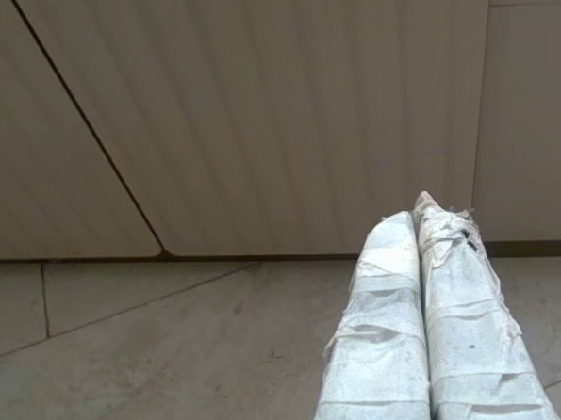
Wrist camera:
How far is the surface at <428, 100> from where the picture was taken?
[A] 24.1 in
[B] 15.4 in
A

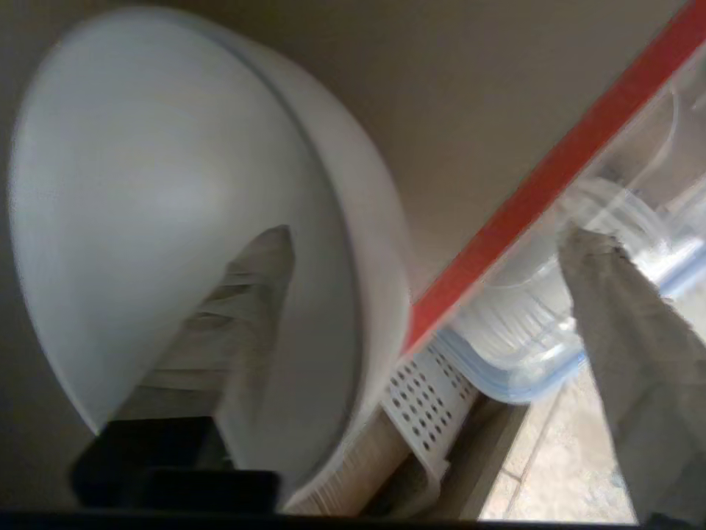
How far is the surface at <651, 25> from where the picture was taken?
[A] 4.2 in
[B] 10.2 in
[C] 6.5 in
A

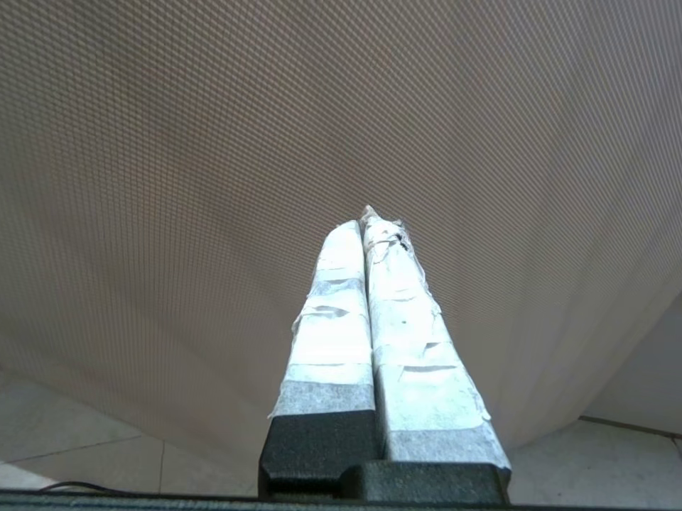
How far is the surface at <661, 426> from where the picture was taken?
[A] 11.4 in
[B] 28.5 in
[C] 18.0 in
B

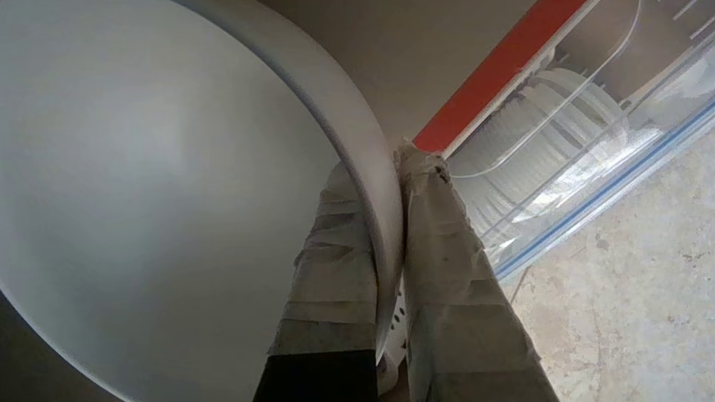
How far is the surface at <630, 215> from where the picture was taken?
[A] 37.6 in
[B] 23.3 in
B

